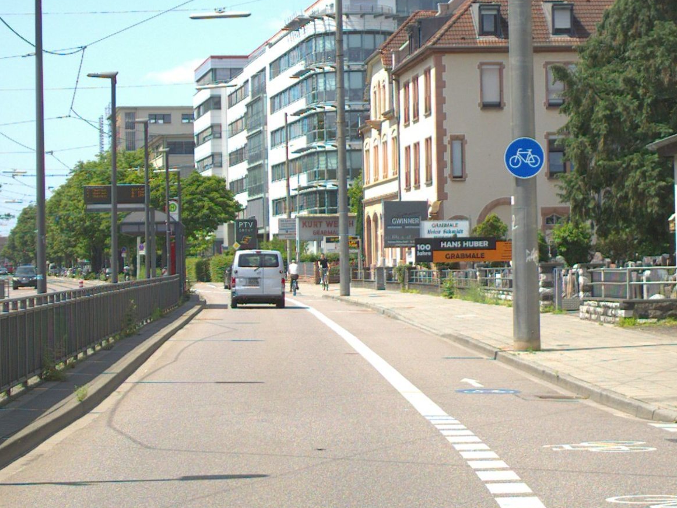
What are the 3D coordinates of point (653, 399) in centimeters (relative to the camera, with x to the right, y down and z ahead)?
(310, 142, 1972)

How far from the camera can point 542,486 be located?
41.0 feet

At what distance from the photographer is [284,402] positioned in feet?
68.8

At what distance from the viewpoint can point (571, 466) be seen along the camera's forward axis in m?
13.5

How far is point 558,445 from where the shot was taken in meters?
15.2

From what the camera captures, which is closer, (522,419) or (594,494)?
(594,494)

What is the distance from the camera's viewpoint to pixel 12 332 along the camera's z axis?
1826 cm

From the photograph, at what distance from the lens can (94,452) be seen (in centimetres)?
1515

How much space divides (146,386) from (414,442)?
25.8ft

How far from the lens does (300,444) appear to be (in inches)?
611

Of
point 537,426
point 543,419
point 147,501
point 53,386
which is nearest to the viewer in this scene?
point 147,501

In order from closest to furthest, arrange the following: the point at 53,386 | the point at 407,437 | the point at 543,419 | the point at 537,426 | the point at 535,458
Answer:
the point at 535,458
the point at 407,437
the point at 537,426
the point at 543,419
the point at 53,386

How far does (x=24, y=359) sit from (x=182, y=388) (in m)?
4.08

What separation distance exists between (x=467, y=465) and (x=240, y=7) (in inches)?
1691

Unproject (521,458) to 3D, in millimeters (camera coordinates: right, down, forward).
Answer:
(1301, 1446, 14250)

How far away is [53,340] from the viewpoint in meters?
21.6

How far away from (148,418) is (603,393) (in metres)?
5.84

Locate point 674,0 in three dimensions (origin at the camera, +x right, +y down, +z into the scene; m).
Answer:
(9.30, -6.96, 55.44)

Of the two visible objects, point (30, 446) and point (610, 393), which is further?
point (610, 393)

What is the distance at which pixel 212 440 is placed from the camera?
16086mm

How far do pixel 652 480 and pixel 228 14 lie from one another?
145 ft

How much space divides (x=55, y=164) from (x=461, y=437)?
929 cm
